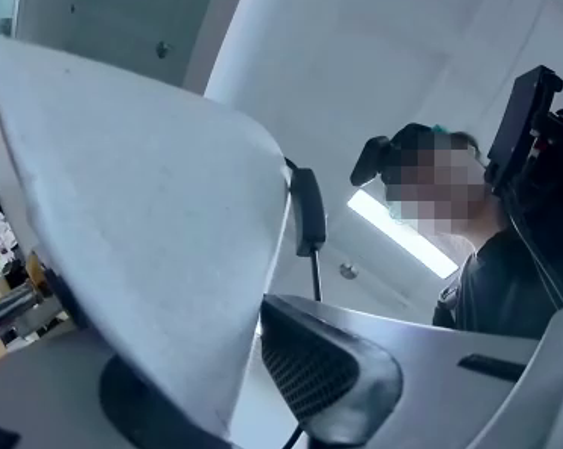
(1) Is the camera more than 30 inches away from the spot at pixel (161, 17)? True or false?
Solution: True
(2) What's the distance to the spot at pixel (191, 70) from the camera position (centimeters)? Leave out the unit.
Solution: 107.4
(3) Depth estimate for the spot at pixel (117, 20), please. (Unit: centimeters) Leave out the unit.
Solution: 167.1
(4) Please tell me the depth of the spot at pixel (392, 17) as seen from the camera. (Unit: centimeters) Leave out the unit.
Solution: 152.6
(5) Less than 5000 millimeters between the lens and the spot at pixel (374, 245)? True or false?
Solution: True
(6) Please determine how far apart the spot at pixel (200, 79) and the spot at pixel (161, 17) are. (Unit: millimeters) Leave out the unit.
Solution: 1539
